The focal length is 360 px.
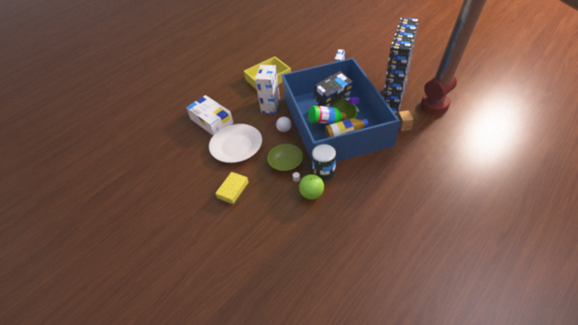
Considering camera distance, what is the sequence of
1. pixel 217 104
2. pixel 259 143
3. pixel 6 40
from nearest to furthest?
1. pixel 259 143
2. pixel 217 104
3. pixel 6 40

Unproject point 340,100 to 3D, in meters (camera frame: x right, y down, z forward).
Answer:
(0.202, -0.242, 1.381)

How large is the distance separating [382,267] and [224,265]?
440mm

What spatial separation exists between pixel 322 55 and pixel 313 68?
0.998ft

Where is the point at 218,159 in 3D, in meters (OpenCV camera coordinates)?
(-0.250, -0.010, 1.259)

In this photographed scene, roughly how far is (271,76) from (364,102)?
387 mm

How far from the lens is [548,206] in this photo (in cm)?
105.3

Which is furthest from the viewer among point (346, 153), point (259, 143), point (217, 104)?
point (217, 104)

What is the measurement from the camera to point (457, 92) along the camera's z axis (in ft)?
4.658

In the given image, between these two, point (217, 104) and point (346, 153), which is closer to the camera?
point (346, 153)

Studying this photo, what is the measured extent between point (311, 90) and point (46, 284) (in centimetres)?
112.5

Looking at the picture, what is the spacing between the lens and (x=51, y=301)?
3.236 feet

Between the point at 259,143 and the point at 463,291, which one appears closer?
the point at 463,291

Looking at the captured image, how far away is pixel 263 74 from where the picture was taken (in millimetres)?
1328

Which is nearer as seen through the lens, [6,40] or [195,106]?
[195,106]

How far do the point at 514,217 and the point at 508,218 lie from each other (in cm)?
1.7

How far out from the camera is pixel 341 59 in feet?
4.896

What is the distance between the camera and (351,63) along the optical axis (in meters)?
1.439

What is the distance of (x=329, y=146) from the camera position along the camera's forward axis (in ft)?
3.725

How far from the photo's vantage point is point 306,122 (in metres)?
1.375

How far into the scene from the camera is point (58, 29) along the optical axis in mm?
2074

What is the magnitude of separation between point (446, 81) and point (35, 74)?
189.9 cm

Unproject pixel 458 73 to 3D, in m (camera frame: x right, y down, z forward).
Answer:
(0.714, -0.374, 1.497)
